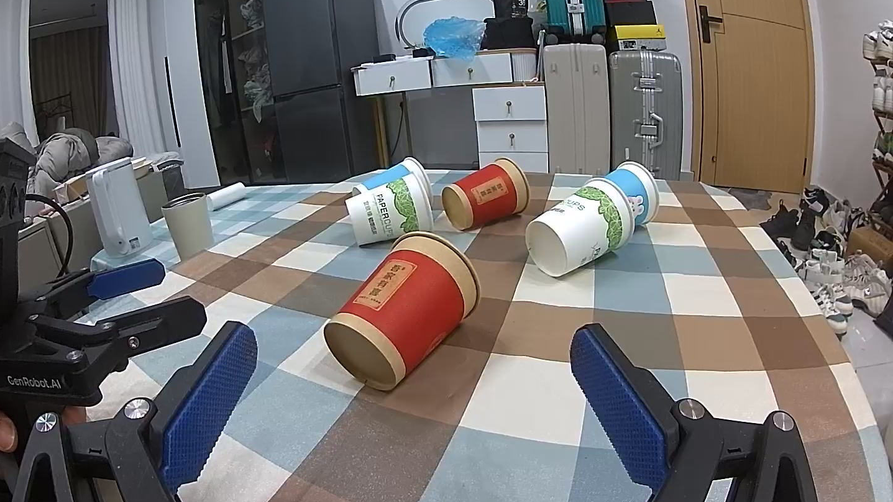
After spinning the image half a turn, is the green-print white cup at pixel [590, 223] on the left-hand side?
yes
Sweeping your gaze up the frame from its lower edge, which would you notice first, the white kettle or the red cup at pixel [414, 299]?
the red cup
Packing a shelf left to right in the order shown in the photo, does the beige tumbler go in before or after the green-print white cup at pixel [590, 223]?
before
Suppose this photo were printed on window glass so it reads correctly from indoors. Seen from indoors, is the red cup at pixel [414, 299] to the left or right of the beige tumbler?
right
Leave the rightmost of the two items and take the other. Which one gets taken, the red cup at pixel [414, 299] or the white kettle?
the white kettle
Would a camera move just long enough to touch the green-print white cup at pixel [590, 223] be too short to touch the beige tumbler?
yes
